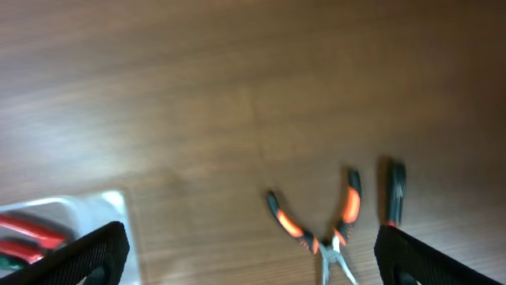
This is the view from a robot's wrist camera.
In the gripper's frame of reference, is the pliers near 329,249 up or down from the jaws' axis, and how much?
A. up: 0.180 m
B. down: 0.180 m
-> B
If the hand keeps moving straight where it points, how far until the fingertips are level with the pliers near 329,249?
A. 0.840 m
B. 0.278 m
C. 0.160 m
D. 0.483 m
-> C
Would you need to slide right to line up with the pliers near 329,249?
A. No
B. Yes
-> B
